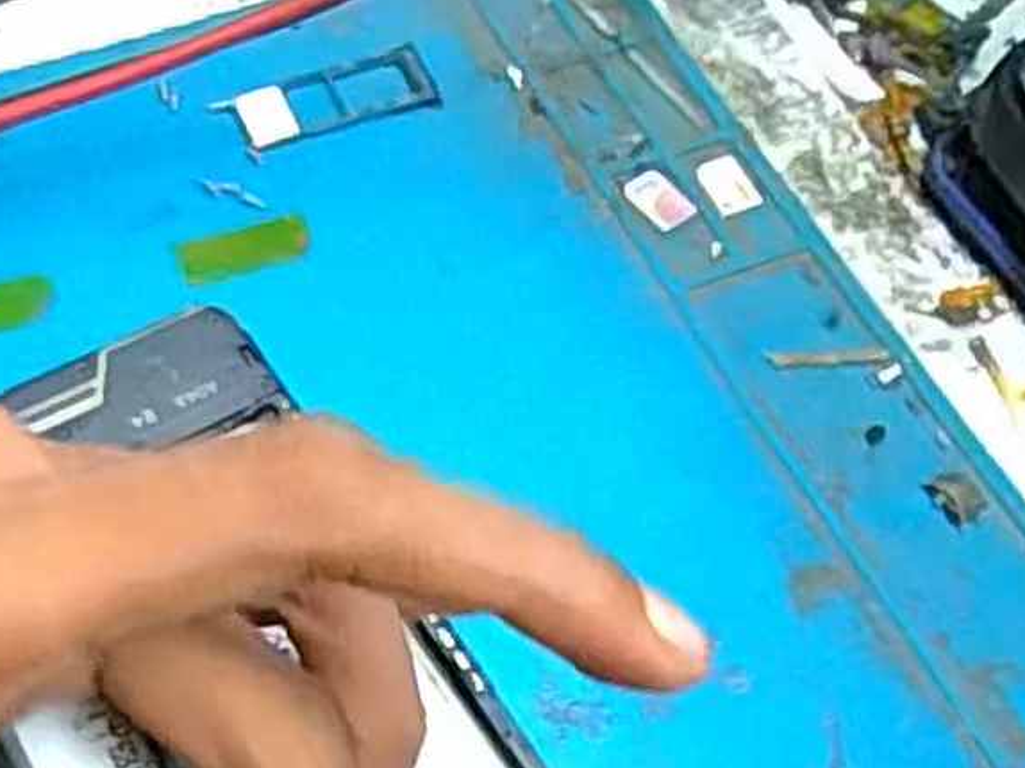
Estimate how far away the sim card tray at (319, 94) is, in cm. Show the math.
Edges: (236, 126), (429, 73)
True size ≈ 3.8 cm
Apparent size = √((429 - 236)² + (126 - 73)²) = 200 px
Focal length ≈ 1350 px
Distance = focal length × true size / apparent size = 1350 × 3.8 / 200 = 25.6 cm
